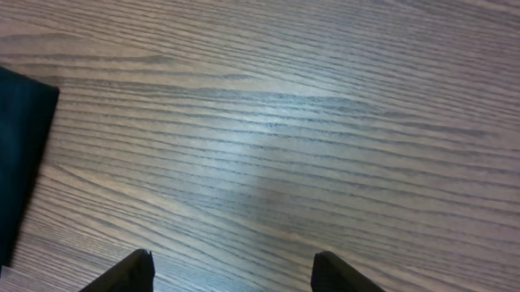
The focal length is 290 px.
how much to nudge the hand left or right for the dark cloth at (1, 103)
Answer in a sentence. The TCP must translate sideways to align with the dark cloth at (1, 103), by 7.9 inches left.
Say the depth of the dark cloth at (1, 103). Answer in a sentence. The estimated depth of the dark cloth at (1, 103) from the camera is 9.8 inches.
